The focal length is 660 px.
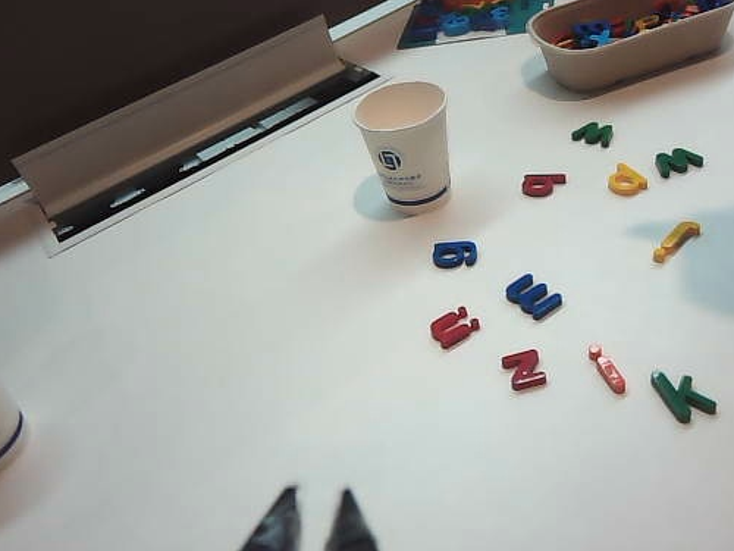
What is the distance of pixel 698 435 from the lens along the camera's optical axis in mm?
338

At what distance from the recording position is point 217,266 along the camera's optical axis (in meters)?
0.543

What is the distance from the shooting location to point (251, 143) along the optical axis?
0.689 metres

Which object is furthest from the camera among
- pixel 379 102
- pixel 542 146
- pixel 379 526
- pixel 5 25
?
pixel 5 25

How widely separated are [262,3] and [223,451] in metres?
0.545

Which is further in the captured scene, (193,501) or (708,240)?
(708,240)

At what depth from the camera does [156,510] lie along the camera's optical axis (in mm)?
386

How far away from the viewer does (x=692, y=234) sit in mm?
439

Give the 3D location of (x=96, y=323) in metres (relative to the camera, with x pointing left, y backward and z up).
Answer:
(0.210, -0.527, -0.037)

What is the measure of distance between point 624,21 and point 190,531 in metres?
0.585

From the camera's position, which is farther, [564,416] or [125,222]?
[125,222]

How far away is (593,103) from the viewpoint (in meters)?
0.588

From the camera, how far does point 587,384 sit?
37.6 centimetres

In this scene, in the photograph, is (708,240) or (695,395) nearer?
(695,395)

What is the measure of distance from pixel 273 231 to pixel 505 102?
0.837ft

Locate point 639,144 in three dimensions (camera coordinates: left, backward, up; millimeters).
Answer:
(-218, -527, 105)

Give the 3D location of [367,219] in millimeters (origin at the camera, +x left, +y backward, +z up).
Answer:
(-1, -540, 46)

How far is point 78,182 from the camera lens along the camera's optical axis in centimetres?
70.0

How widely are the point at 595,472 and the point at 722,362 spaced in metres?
0.099

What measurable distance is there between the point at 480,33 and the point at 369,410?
20.42 inches

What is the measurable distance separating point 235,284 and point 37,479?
0.604 ft

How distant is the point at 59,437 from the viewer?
446 millimetres

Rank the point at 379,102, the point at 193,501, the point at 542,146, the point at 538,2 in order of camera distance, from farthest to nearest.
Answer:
the point at 538,2 > the point at 542,146 > the point at 379,102 > the point at 193,501
